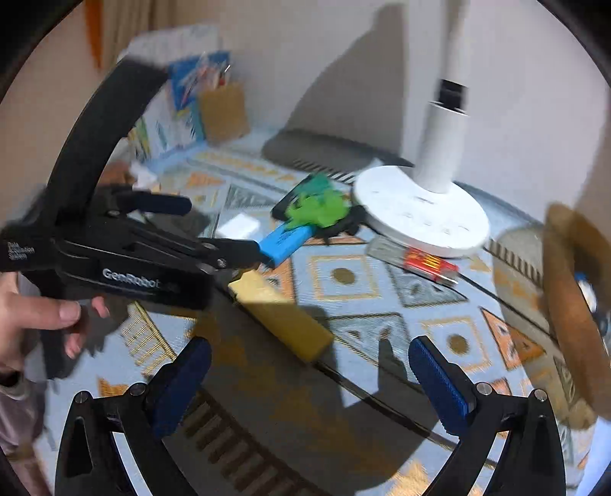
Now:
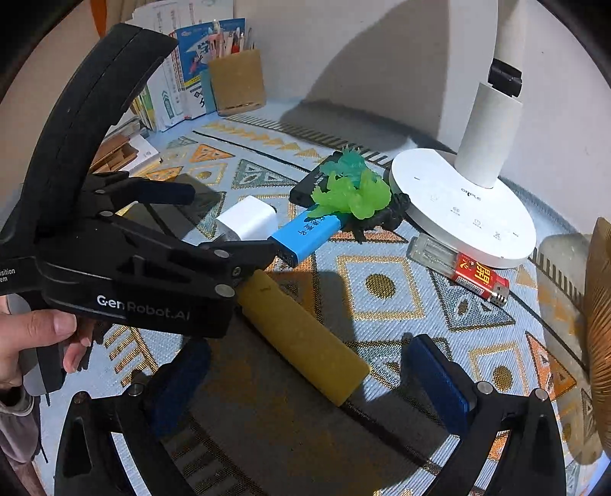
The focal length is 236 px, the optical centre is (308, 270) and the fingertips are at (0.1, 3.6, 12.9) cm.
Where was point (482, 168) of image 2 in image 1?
[436, 177]
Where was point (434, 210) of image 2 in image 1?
[389, 216]
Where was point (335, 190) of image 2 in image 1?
[305, 207]
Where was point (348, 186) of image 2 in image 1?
[315, 203]
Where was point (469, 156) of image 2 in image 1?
[423, 167]
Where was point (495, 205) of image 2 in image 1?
[450, 207]
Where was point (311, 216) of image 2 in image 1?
[288, 227]
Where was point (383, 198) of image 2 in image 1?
[341, 210]
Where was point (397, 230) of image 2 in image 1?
[358, 234]
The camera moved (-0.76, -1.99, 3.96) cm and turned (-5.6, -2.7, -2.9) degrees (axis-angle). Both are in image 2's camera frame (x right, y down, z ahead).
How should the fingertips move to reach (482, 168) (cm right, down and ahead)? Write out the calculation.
Match in image 1: (436, 177)
Lens distortion: too large to triangulate
Estimated depth ≈ 16.0 cm
Right of the camera ≈ 16.3 cm
Down from the camera ≈ -9.5 cm
Offset = (right, down, depth) - fingertips = (16.3, -9.5, 16.0) - (0.1, 3.6, 12.9) = (16.2, -13.1, 3.1) cm
Between the fingers? no
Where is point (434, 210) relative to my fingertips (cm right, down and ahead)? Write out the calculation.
Match in image 1: (389, 216)
Lens distortion: too large to triangulate
Estimated depth ≈ 14.7 cm
Right of the camera ≈ 9.0 cm
Down from the camera ≈ -4.2 cm
Offset = (right, down, depth) - fingertips = (9.0, -4.2, 14.7) - (0.1, 3.6, 12.9) = (8.9, -7.8, 1.8) cm
Between the fingers? no
